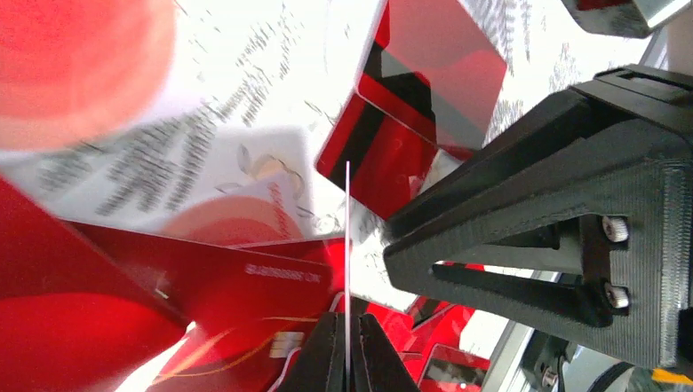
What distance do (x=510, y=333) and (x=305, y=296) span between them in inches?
7.93

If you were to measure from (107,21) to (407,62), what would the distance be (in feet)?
0.306

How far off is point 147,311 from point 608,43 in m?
0.332

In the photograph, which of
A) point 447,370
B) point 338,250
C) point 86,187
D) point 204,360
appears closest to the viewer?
point 86,187

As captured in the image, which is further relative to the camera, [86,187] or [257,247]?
[257,247]

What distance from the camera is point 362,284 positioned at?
14.4cm

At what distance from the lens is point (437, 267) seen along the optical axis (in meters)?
0.128

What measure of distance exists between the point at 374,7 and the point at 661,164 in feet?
0.289

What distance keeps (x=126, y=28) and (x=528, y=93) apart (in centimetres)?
19.3

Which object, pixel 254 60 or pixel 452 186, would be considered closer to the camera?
pixel 254 60

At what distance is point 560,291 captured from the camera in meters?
0.122

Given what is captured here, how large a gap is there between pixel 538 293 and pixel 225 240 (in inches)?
3.81

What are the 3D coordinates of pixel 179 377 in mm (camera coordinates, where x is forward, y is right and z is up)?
(98, -43, -47)

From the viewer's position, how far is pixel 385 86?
13.1 cm

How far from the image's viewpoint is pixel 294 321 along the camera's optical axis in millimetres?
121

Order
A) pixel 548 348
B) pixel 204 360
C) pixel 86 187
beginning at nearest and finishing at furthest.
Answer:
pixel 86 187 → pixel 204 360 → pixel 548 348

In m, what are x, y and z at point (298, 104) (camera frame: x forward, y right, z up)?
(0.110, -0.014, 0.026)

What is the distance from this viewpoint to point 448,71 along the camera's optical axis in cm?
15.3

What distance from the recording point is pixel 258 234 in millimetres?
108

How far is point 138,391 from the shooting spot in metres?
0.090

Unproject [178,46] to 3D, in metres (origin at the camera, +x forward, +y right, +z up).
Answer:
(0.084, -0.037, 0.033)

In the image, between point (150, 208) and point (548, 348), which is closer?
point (150, 208)

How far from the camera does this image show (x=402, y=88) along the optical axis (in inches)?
5.40
